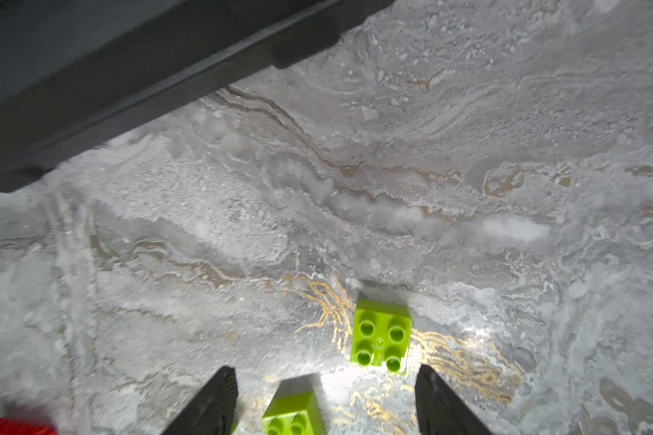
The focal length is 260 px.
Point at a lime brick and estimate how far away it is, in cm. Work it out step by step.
Pixel: (293, 429)
Opposite edges: (264, 432), (322, 422)
Size in the image = √((322 - 264)² + (432 - 422)²) = 59 px
True size ≈ 3.7 cm
Distance from the camera = focal length · true size / size in the image = 260 · 3.7 / 59 = 16.3 cm
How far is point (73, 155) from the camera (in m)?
0.196
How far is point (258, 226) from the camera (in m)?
0.179
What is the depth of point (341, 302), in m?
0.172
